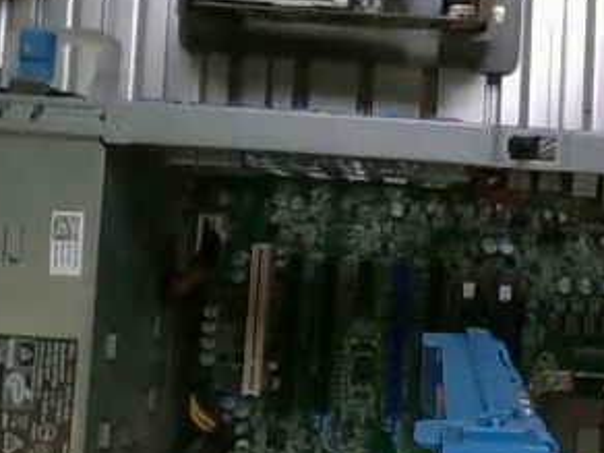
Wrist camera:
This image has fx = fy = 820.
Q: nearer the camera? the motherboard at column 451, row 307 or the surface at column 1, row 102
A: surface at column 1, row 102
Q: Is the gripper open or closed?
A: I can't tell, because the gripper's jaws can't be clearly made out in this photo.
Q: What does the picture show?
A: The picture looks down into an open computer case, with a green circuit board, expansion slots, a blue plastic part and a grey metal box with labels on the left.
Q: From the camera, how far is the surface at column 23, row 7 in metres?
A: 0.518
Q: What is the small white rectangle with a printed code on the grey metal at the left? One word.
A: Label
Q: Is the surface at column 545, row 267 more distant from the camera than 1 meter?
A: No.
